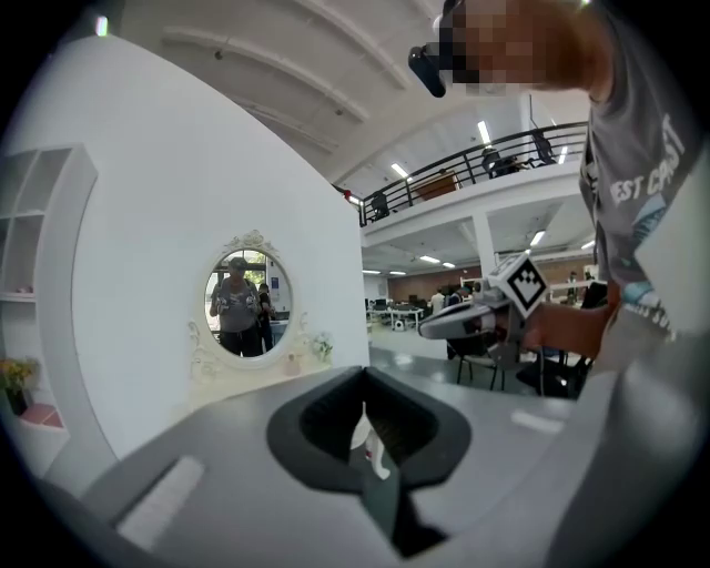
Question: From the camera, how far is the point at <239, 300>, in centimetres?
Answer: 76.0

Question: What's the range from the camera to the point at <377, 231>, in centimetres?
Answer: 396.7

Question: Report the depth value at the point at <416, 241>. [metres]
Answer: 4.126

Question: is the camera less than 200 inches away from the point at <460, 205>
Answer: Yes.

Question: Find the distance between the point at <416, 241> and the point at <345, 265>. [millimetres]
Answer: 3331

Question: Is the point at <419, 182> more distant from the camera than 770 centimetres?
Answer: No.

